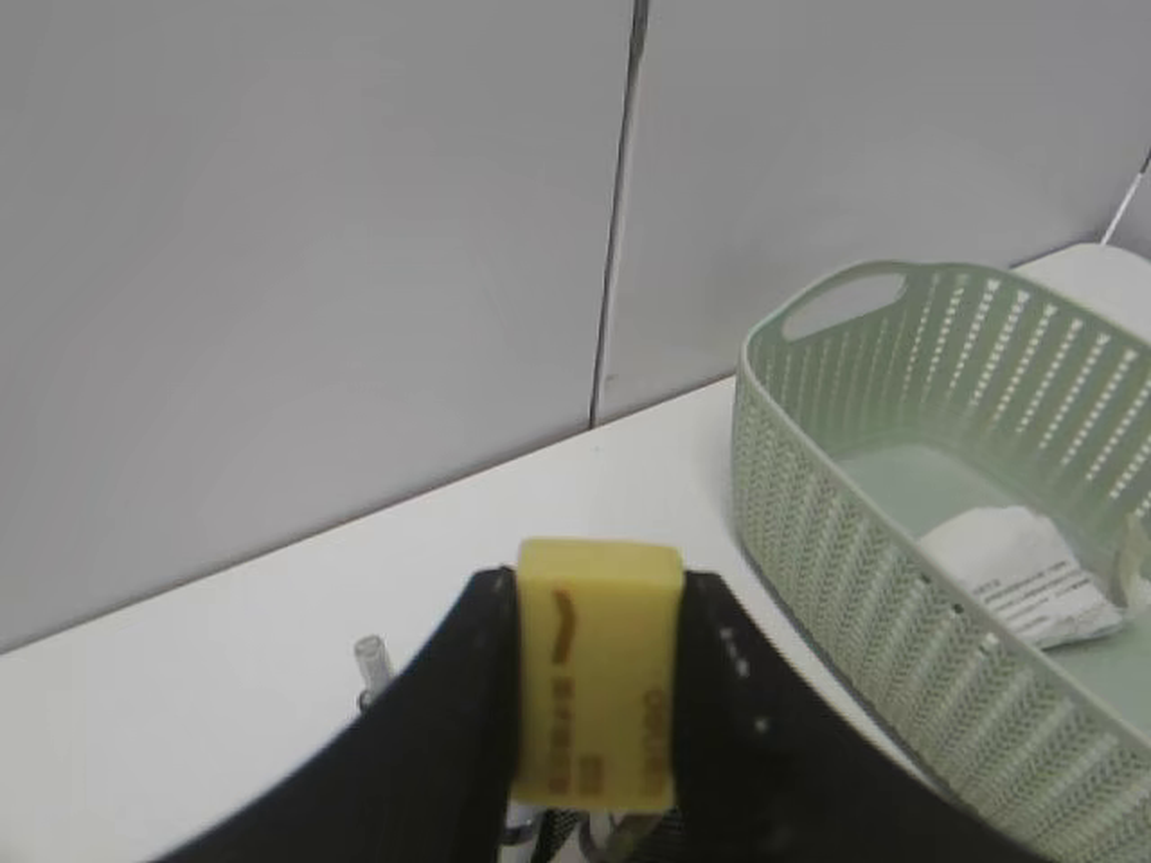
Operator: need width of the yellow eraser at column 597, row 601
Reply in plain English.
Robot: Probably around 1.8 cm.
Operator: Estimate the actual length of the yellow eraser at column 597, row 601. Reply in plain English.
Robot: 3.3 cm.
